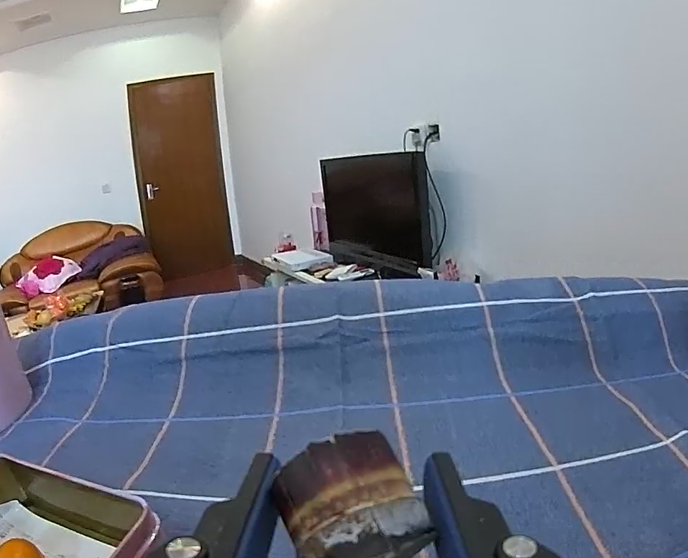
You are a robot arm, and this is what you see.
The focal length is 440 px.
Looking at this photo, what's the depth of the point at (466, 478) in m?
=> 0.226 metres
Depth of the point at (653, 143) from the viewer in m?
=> 0.881 metres
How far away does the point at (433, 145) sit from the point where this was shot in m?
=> 1.661 metres
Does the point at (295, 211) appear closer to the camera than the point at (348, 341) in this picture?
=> no
